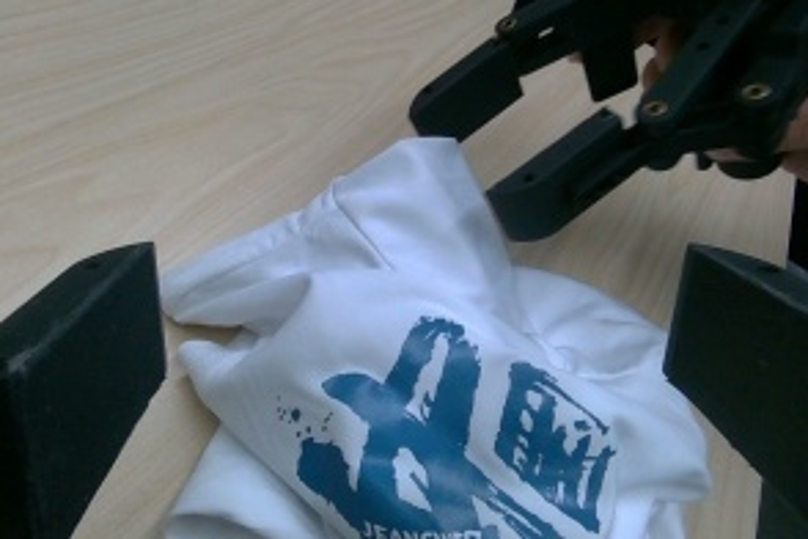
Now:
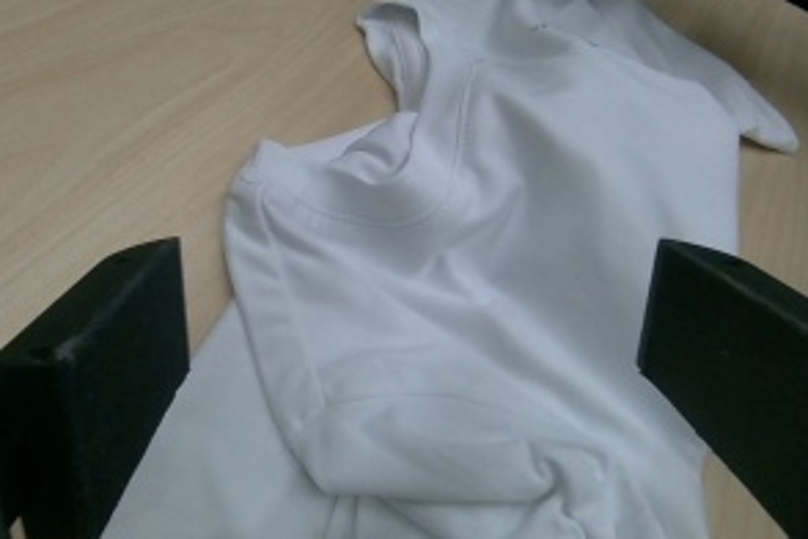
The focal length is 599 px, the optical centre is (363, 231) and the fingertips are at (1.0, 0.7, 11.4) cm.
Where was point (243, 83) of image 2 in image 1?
[297, 151]
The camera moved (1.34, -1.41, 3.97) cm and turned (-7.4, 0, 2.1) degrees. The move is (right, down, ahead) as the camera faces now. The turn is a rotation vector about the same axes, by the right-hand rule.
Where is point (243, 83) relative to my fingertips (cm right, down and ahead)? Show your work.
In image 1: (297, 151)
Lens distortion: small
Corrected for the turn = (297, 151) rotated by (7.4, 0, -2.1) degrees = (291, 73)
Disparity in x = 291 - 243 = 48 px
Pixels from centre = 291 - 363 = -72 px
Depth = (focal length * move right - pixels from centre * move ahead) / disparity = (599 * 1.34 - (-72) * 3.97) / 48 = (802.66 - (-285.84)) / 48 = 1088.5 / 48 = 22.7 cm
Right of the camera = (x - centre x) * depth / focal length = (243 - 363) * 22.7 / 599 = -4.5 cm
Down from the camera = (y - centre y) * depth / focal length = (83 - 231) * 22.7 / 599 = -5.6 cm
From the fingertips = (right, down, depth) - fingertips = (-4.5, -5.6, 22.7) - (1.0, 0.7, 11.4) = (-5.5, -6.3, 11.3) cm
Is that point where the fingertips would close? no
